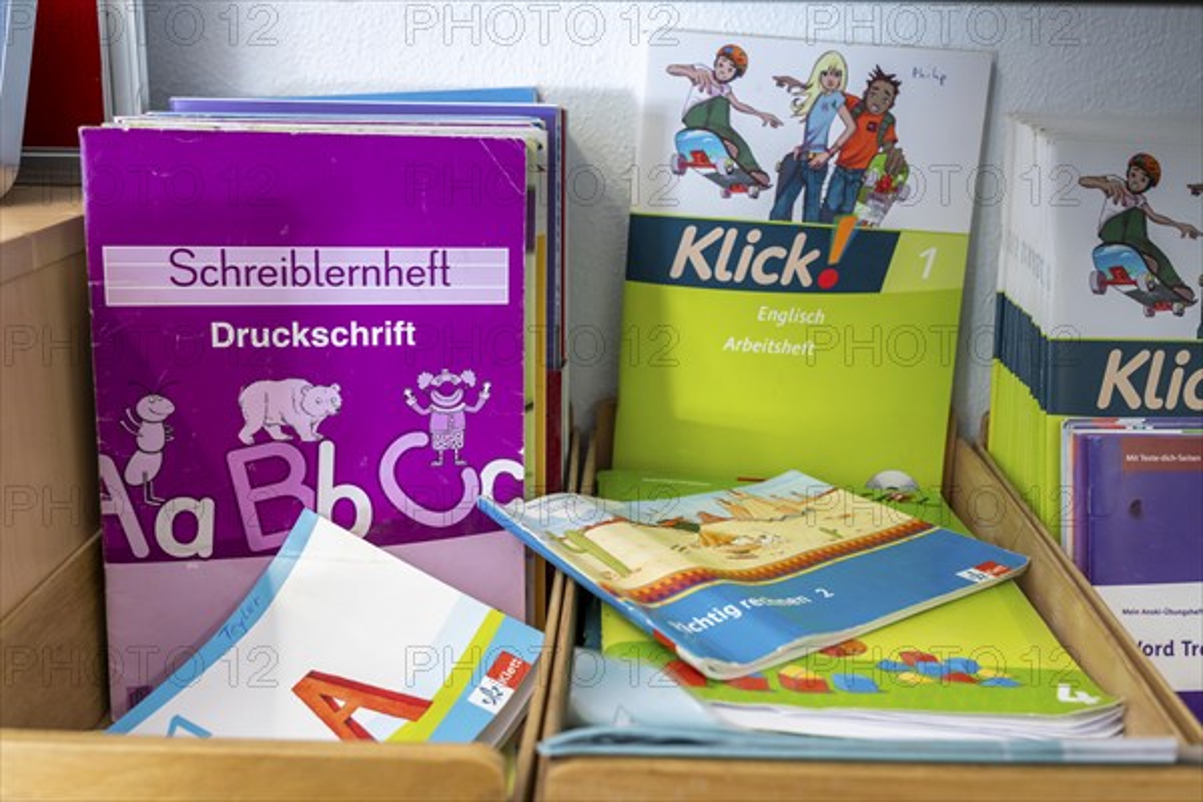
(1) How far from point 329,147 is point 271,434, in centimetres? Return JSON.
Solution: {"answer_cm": 14.2}
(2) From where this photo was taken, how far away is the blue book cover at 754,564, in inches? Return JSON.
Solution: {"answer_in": 37.9}
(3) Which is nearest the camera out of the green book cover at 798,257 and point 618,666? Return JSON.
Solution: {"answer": "point 618,666"}
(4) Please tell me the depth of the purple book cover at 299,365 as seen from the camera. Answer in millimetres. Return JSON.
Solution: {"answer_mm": 947}
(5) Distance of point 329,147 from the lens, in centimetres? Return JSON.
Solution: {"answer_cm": 93.4}
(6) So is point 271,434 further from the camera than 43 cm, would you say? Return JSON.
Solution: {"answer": true}
